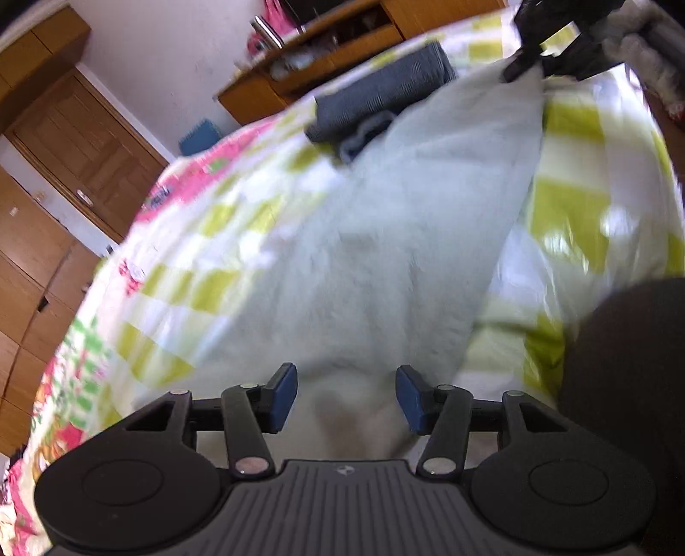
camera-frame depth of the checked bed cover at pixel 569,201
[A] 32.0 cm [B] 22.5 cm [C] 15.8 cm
C
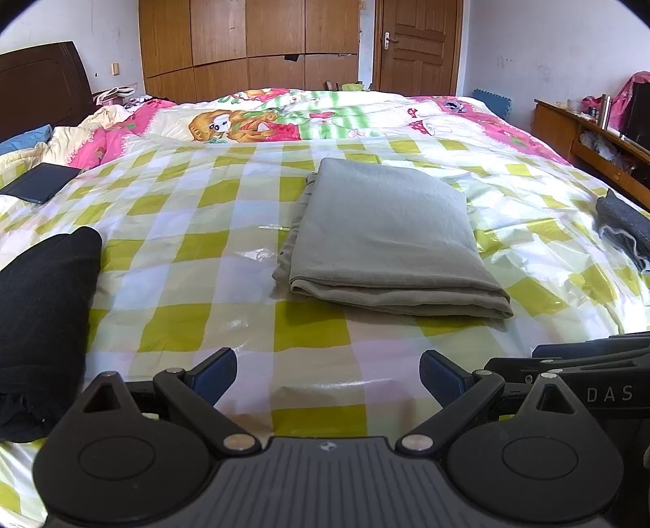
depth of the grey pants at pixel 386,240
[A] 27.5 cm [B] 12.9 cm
A
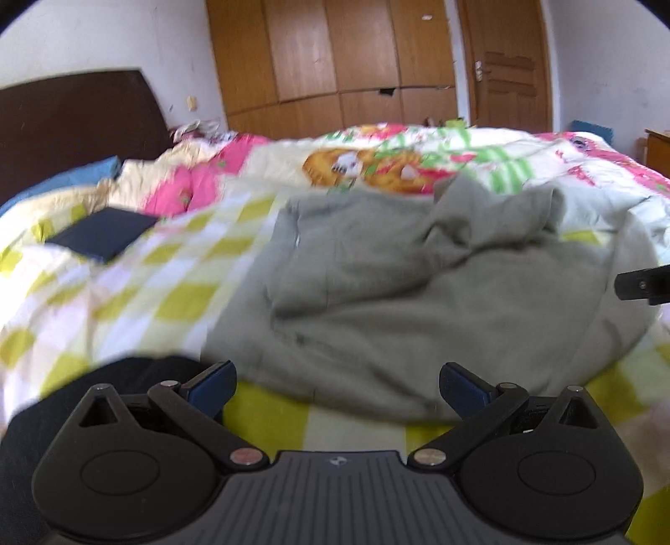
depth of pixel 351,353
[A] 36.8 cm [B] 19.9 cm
B
